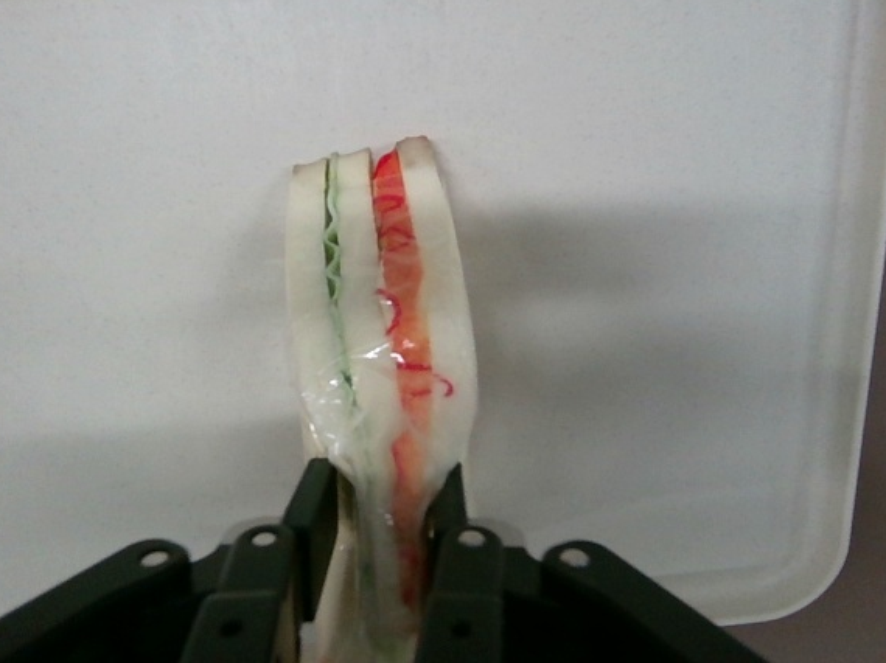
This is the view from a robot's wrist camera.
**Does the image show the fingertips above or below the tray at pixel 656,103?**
Below.

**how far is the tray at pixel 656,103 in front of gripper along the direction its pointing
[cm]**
About 5.6 cm.

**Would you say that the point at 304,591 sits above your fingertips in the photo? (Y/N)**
N.

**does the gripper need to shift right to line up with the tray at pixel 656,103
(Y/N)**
Y.

